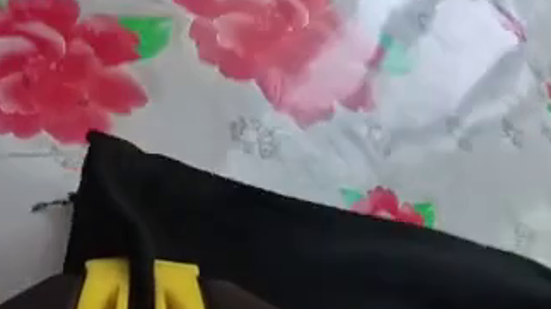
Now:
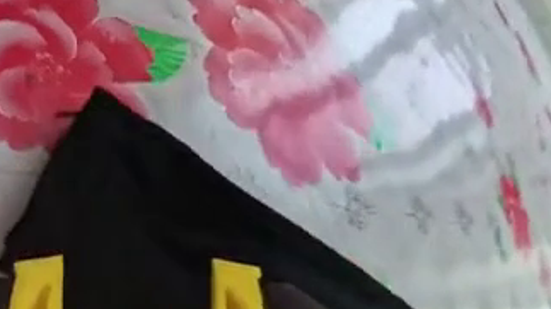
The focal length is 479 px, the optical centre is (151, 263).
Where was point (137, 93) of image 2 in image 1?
[128, 71]
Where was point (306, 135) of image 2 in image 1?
[310, 78]
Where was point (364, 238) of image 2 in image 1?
[396, 162]
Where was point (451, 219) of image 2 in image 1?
[496, 134]
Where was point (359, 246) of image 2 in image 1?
[392, 171]
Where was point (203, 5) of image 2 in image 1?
out of view
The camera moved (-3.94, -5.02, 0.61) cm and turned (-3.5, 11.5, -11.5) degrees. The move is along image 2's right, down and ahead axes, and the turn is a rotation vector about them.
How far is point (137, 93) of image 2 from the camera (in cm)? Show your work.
Match in image 1: (128, 71)
Lens distortion: too large to triangulate
Estimated depth ≈ 29.6 cm
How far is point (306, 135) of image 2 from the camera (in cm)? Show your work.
Match in image 1: (310, 78)
Lens distortion: too large to triangulate
Estimated depth ≈ 37.5 cm
